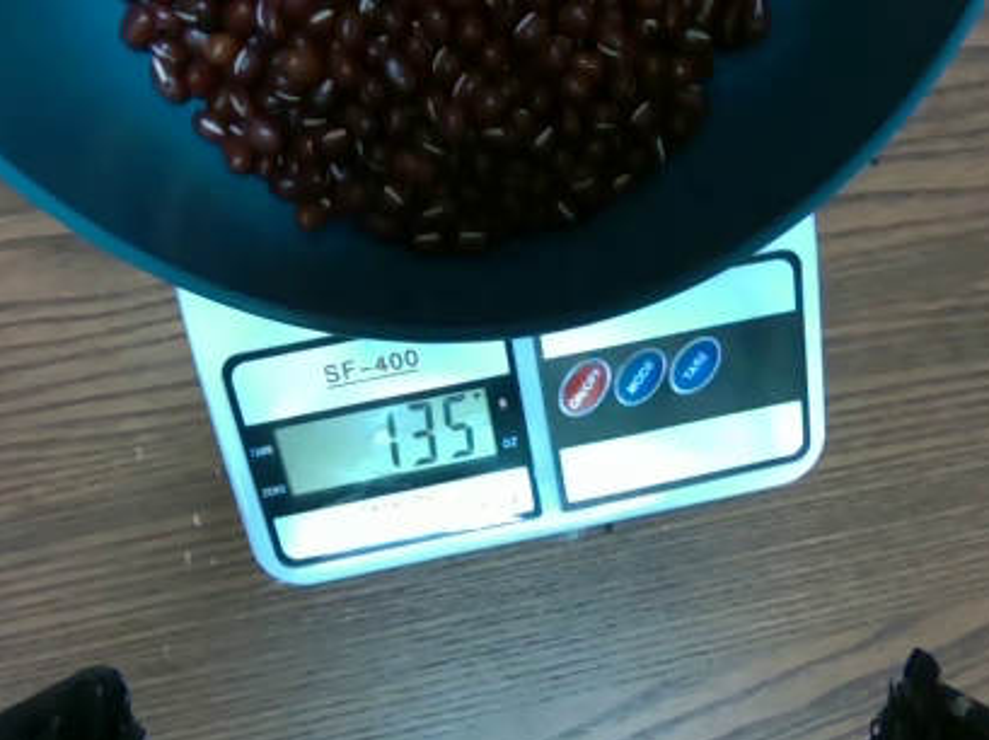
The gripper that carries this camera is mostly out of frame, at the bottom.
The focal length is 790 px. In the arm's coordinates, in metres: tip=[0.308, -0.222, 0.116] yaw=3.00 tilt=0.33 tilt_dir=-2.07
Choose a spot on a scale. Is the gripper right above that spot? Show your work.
Scale: at (414, 451)
Going straight down, the gripper lands at: (470, 505)
Gap right in the picture: about -0.014 m
Gap up in the picture: about 0.014 m
Picture right, in the arm's axes = (cos(yaw), sin(yaw)) = (cos(3.00), sin(3.00)) = (-0.990, 0.141)
Picture up, in the arm's axes = (-sin(yaw), cos(yaw)) = (-0.141, -0.990)
Move = gap right * picture right + gap up * picture up = -0.014 * (-0.990, 0.141) + 0.014 * (-0.141, -0.990) = (0.012, -0.016) m
Target = tip + move = (0.308, -0.222) + (0.012, -0.016) = (0.320, -0.238) m
Distance to move = sqrt(0.012^2 + (-0.016)^2) = 0.02000 m
Lined up (within 0.02 m)? 0.02000 >= 0.02, so no
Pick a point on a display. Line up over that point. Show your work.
Display: at (351, 448)
Going straight down, the gripper lands at: (470, 505)
Gap right in the picture: about -0.029 m
Gap up in the picture: about 0.015 m
Picture right, in the arm's axes = (cos(yaw), sin(yaw)) = (cos(3.00), sin(3.00)) = (-0.990, 0.141)
Picture up, in the arm's axes = (-sin(yaw), cos(yaw)) = (-0.141, -0.990)
Move = gap right * picture right + gap up * picture up = -0.029 * (-0.990, 0.141) + 0.015 * (-0.141, -0.990) = (0.027, -0.019) m
Target = tip + move = (0.308, -0.222) + (0.027, -0.019) = (0.335, -0.241) m
Distance to move = sqrt(0.027^2 + (-0.019)^2) = 0.033 m
Lined up before the move (within 0.02 m)? 0.033 >= 0.02, so no
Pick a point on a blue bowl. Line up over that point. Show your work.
Blue bowl: at (22, 71)
Going straight down, the gripper lands at: (470, 505)
Gap right in the picture: about -0.071 m
Gap up in the picture: about 0.084 m
Picture right, in the arm's axes = (cos(yaw), sin(yaw)) = (cos(3.00), sin(3.00)) = (-0.990, 0.141)
Picture up, in the arm's axes = (-sin(yaw), cos(yaw)) = (-0.141, -0.990)
Move = gap right * picture right + gap up * picture up = -0.071 * (-0.990, 0.141) + 0.084 * (-0.141, -0.990) = (0.058, -0.093) m
Target = tip + move = (0.308, -0.222) + (0.058, -0.093) = (0.366, -0.315) m
Distance to move = sqrt(0.058^2 + (-0.093)^2) = 0.110 m
Lined up before the move (within 0.02 m)? 0.110 >= 0.02, so no
